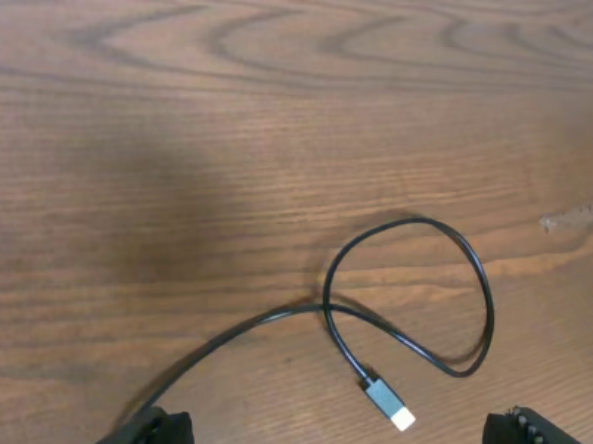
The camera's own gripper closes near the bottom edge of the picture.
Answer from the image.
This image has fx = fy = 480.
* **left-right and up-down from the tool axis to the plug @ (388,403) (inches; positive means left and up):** [-1.2, -5.8]
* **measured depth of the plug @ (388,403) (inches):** 12.5
